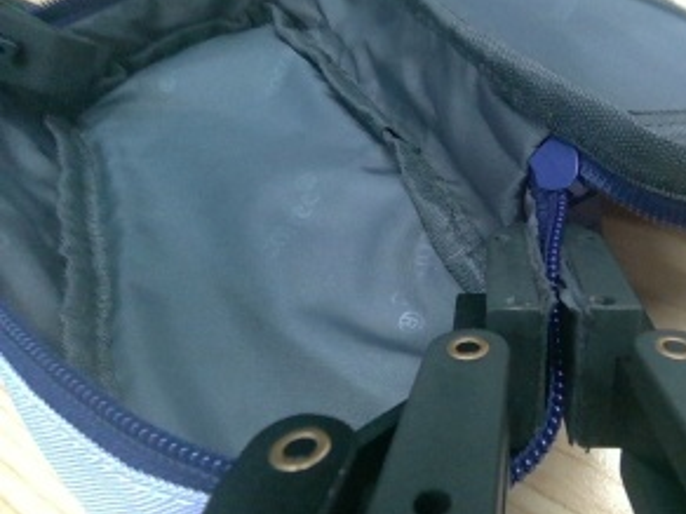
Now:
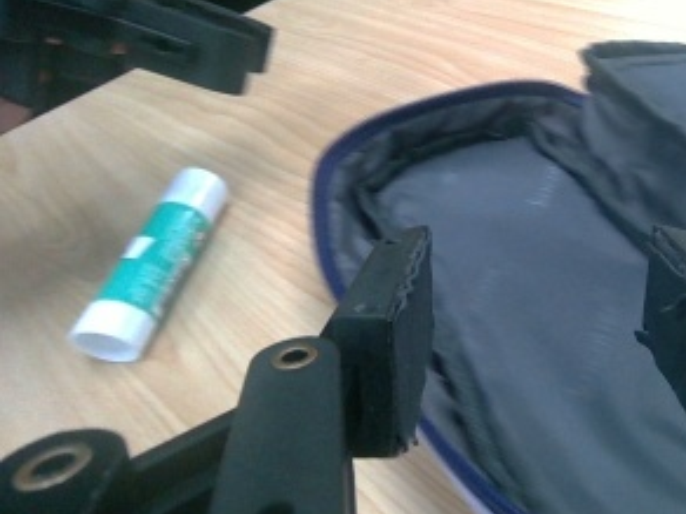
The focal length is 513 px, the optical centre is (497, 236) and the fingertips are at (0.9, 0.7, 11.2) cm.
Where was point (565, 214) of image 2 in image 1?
[291, 105]
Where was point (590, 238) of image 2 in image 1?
[315, 126]
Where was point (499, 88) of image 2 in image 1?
out of view
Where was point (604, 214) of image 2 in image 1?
[335, 98]
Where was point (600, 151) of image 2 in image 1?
[335, 24]
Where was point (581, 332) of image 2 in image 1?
[266, 226]
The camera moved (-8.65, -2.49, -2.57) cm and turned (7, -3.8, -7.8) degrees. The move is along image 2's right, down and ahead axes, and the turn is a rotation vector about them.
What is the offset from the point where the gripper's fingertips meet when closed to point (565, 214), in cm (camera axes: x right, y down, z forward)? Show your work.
Match in image 1: (291, 105)
Lens distortion: small
Without the rotation = (291, 105) rotated by (-7, 3.8, 7.8) degrees = (349, 149)
Disparity in x = 349 − 565 = -216 px
Pixels from centre = 349 − 497 = -148 px
Depth = (focal length × move right − pixels from centre × move ahead) ÷ disparity = (513 × (-8.65) − (-148) × (-2.57)) ÷ (-216) = (-4437.45 − 380.36) ÷ (-216) = -4817.81 ÷ (-216) = 22.3 cm
Right of the camera = (x − centre x) × depth ÷ focal length = (565 − 497) × 22.3 ÷ 513 = 3.0 cm
Down from the camera = (y − centre y) × depth ÷ focal length = (214 − 236) × 22.3 ÷ 513 = -1.0 cm
From the fingertips = (right, down, depth) − fingertips = (3.0, -1.0, 22.3) − (0.9, 0.7, 11.2) = (2.1, -1.7, 11.1) cm
Is that point where the fingertips would close? no
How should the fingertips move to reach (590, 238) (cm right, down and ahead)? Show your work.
Match in image 1: (315, 126)
Lens distortion: small
Without the rotation = (315, 126) rotated by (-7, 3.8, 7.8) degrees = (367, 171)
Disparity in x = 367 − 590 = -223 px
Pixels from centre = 367 − 497 = -130 px
Depth = (focal length × move right − pixels from centre × move ahead) ÷ disparity = (513 × (-8.65) − (-130) × (-2.57)) ÷ (-223) = (-4437.45 − 334.1) ÷ (-223) = -4771.55 ÷ (-223) = 21.4 cm
Right of the camera = (x − centre x) × depth ÷ focal length = (590 − 497) × 21.4 ÷ 513 = 3.9 cm
Down from the camera = (y − centre y) × depth ÷ focal length = (238 − 236) × 21.4 ÷ 513 = 0.1 cm
From the fingertips = (right, down, depth) − fingertips = (3.9, 0.1, 21.4) − (0.9, 0.7, 11.2) = (3.0, -0.6, 10.2) cm
Is that point where the fingertips would close? no
